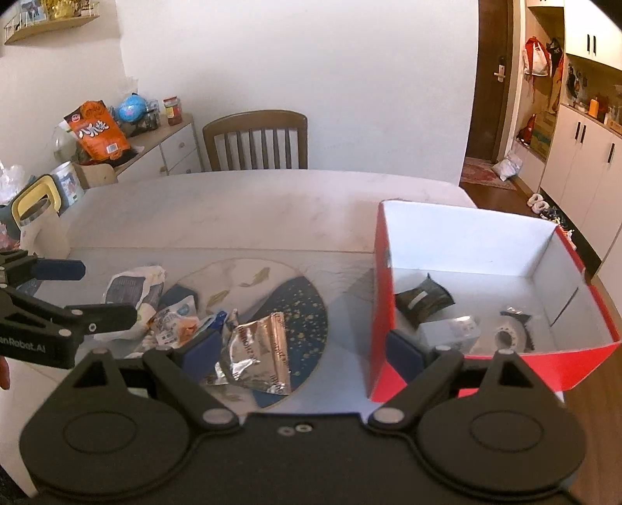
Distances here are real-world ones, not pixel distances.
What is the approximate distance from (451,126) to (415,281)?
0.915 m

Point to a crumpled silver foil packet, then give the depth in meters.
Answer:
(257, 349), 0.297 meters

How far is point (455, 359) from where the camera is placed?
8.3 centimetres

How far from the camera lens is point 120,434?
0.140 feet

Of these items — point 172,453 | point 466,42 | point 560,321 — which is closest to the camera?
point 172,453

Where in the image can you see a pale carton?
(451,330)

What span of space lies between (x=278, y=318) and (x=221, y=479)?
0.289 metres

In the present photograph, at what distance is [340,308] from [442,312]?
0.424 feet

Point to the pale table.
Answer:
(241, 209)

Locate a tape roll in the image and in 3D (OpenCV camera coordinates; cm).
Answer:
(505, 338), at (23.7, 8.5, 29.4)

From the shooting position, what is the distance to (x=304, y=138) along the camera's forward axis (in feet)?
3.638

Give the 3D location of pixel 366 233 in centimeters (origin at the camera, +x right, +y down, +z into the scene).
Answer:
(8.3, -5.9, 45.9)

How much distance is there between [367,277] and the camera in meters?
0.382

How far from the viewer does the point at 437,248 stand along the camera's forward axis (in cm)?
36.5

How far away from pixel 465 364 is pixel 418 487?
0.181 ft

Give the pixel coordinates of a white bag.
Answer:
(132, 288)

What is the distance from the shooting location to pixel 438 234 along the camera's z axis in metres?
0.354

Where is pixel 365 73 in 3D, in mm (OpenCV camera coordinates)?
(197, -764, 923)

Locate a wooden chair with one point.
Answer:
[257, 122]

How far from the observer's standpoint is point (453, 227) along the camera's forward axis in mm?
340

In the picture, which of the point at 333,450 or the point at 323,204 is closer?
the point at 333,450

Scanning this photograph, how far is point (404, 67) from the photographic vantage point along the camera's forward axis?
863mm

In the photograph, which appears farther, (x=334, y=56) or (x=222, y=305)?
(x=334, y=56)
